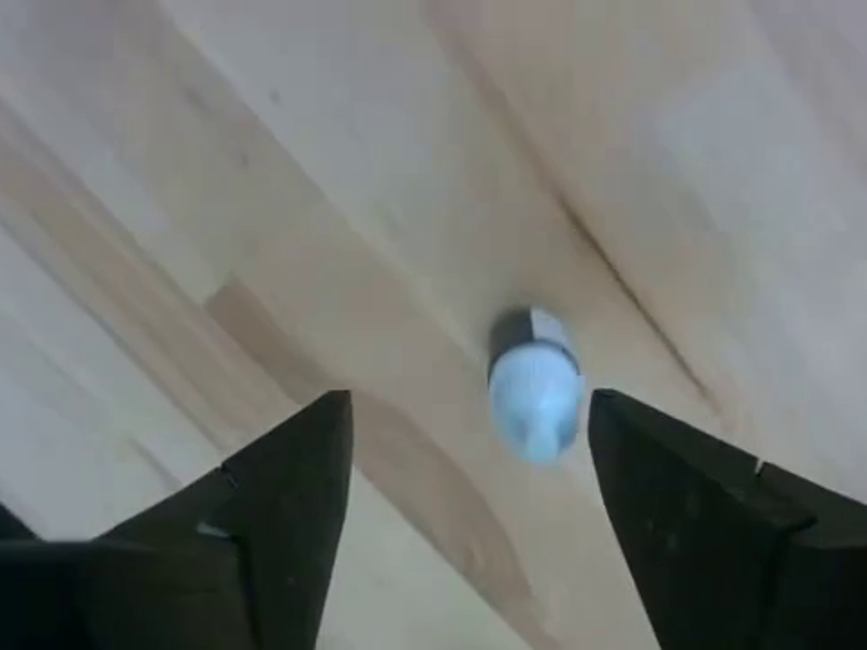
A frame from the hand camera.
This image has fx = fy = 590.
I'm trying to aim at the small bottle near (533, 371) — tell me the sideways and up/down shift. No need to be exact.
0.01 m to the right, then 0.00 m up
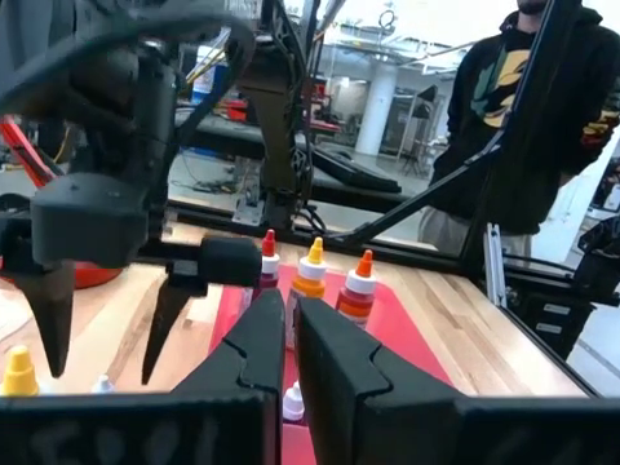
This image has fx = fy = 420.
I'm trying to aim at the red plastic tray near (411, 346) — tell me the sideways and up/down shift. No need to be exact.
0.17 m to the right, then 0.23 m down
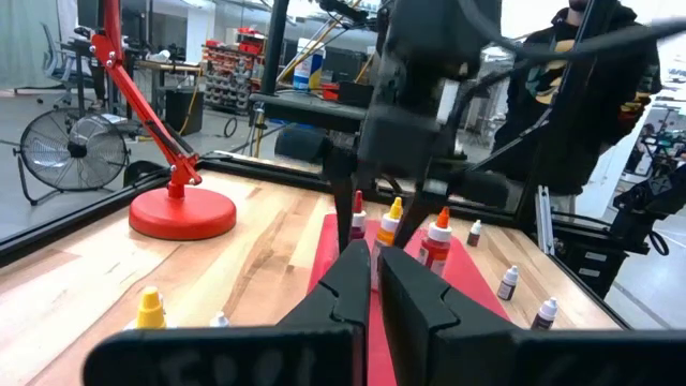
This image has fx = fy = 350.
I'm trying to aim at the red tray near (461, 273) — tell me the sideways and up/down shift. No need to be exact.
0.15 m to the right, then 0.21 m down
